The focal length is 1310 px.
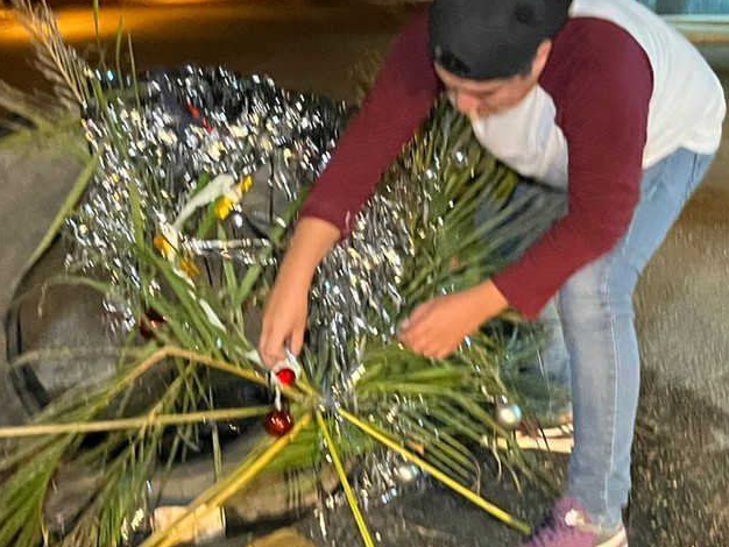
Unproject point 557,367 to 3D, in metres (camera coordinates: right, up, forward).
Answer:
(0.57, -0.28, 3.94)

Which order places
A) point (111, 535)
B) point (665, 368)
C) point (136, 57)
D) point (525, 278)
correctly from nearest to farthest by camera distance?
point (525, 278) < point (111, 535) < point (665, 368) < point (136, 57)

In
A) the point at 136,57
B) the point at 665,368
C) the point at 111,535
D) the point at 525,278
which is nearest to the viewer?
the point at 525,278

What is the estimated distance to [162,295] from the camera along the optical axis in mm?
3506

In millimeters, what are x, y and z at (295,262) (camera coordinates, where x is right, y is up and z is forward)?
(-158, 25, 2984)

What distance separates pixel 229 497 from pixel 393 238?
2.72 ft

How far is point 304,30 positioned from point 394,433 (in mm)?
20371

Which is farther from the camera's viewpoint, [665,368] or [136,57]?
[136,57]

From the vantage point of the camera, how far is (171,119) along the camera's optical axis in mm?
3450

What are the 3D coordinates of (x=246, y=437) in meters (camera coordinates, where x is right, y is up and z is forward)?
(-0.32, -0.45, 3.58)

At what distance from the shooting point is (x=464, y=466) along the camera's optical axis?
143 inches

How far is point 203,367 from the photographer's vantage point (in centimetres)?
356

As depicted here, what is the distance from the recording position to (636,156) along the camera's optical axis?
2693 mm

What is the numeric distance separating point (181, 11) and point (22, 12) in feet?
103

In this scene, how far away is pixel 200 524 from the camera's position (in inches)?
129

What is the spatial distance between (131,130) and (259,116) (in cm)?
37

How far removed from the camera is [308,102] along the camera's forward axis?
3.76 meters

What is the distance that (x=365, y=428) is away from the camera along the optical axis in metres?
3.35

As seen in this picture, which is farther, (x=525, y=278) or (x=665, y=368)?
(x=665, y=368)

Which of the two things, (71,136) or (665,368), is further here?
(665,368)

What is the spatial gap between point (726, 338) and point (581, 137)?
8.29 ft

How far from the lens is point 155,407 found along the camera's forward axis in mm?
3334

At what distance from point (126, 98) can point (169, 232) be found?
0.37 meters
